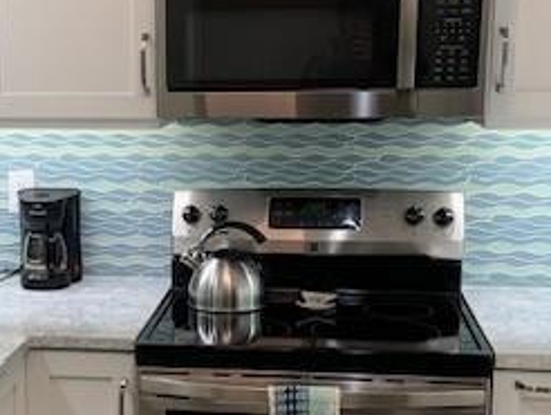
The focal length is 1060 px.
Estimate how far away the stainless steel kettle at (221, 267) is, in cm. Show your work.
Edge pixels: (224, 220), (224, 315)
Physical span: about 22.1 cm
Span in pixels = 315 - 220 = 95 px
Distance = focal length * physical span / span in pixels = 1060 * 22.1 / 95 = 246.6 cm
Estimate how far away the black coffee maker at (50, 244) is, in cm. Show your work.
Edge pixels: (49, 187), (49, 289)
Physical span: about 26.7 cm
Span in pixels = 289 - 187 = 102 px
Distance = focal length * physical span / span in pixels = 1060 * 26.7 / 102 = 277.5 cm
